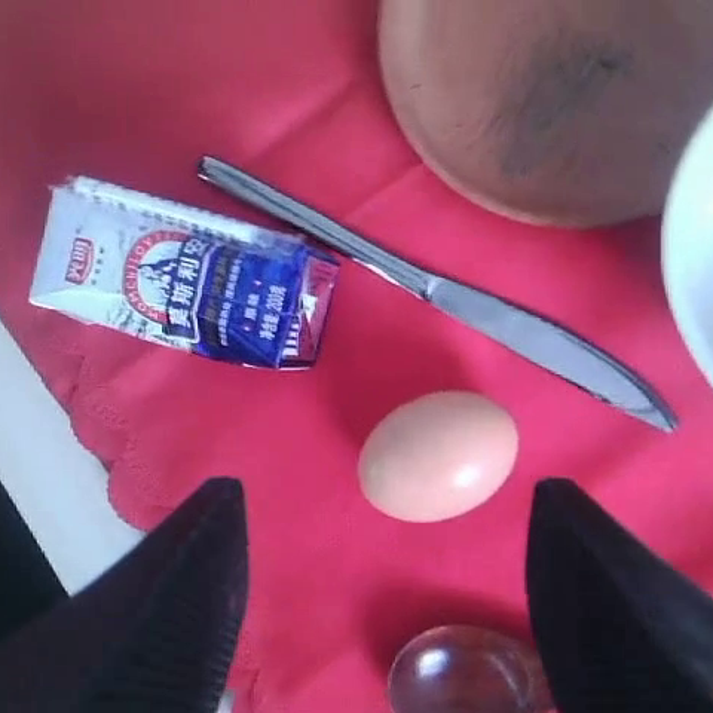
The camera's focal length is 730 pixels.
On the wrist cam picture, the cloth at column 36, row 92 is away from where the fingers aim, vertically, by 56 mm up.
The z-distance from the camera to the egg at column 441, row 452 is 243 mm.
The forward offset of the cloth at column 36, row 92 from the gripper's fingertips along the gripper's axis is 246 mm.
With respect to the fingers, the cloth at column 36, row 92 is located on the left.
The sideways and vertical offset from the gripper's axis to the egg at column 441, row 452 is 19 mm right and 50 mm down.
